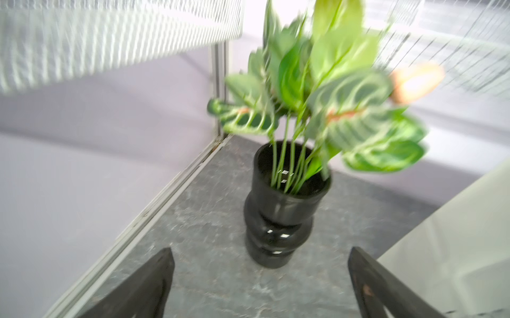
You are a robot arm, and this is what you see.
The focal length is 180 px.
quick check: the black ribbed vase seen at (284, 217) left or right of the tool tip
right
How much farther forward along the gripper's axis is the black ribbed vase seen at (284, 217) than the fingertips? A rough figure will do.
about 4 in
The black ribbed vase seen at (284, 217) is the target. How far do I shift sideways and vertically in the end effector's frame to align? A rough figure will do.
right 1 in and down 3 in
